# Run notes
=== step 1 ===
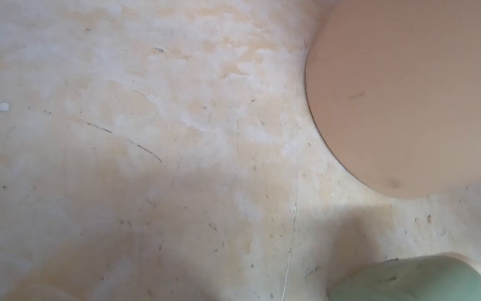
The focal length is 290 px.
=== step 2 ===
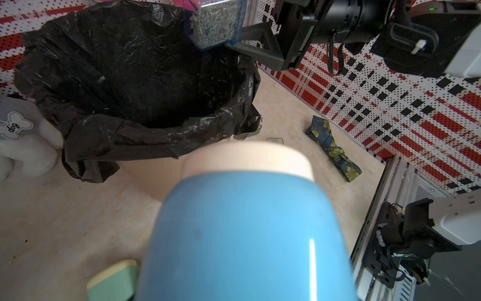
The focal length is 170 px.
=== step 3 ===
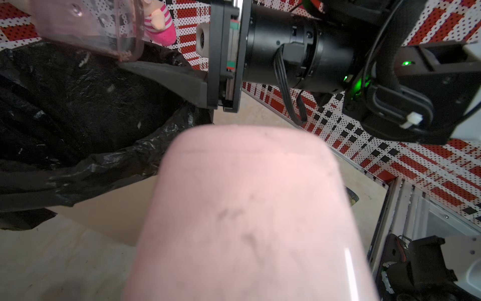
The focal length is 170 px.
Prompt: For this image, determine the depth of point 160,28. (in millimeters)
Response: approximately 388 millimeters

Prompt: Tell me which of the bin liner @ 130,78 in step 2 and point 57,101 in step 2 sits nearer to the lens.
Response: point 57,101 in step 2

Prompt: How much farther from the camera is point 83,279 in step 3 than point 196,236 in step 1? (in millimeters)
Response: 113 millimeters

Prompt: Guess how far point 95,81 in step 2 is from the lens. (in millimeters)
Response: approximately 212 millimeters

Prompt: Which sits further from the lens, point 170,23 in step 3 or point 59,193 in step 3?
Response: point 170,23 in step 3

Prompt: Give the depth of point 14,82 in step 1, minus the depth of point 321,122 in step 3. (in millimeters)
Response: -447 millimeters

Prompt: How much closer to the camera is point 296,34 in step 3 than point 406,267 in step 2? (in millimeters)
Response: 282 millimeters

